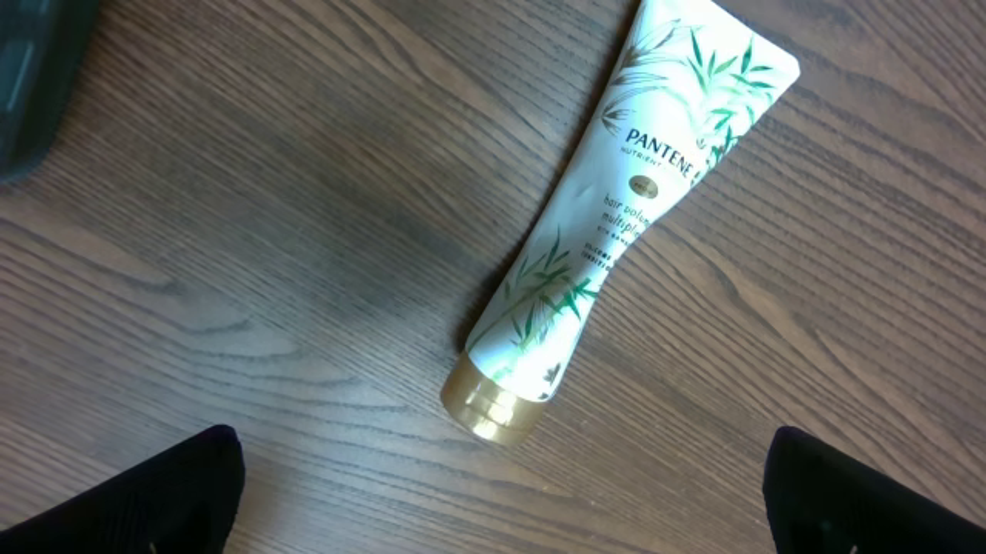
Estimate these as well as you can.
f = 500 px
Suppose two copies of the tube slid sideways at the same speed in opposite directions. Which way, left or right, is the one that exits the photo first going?
A: left B: right
B: right
Taking horizontal pixel position as a number rising toward the right, does the tube score higher than the gold cap at pixel (501, 416)?
A: no B: yes
B: yes
In a y-up frame laid over the photo, is the y component of the offset vector from the tube toward the gold cap at pixel (501, 416) negative or positive?
A: positive B: negative
B: negative
Sweeping your gaze up the frame from its lower edge, which would you notice first, the tube or the gold cap at pixel (501, 416)?
A: the gold cap B: the tube
A: the gold cap
